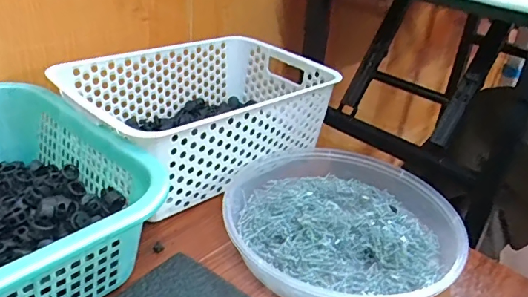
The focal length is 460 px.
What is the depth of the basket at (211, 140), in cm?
57.5
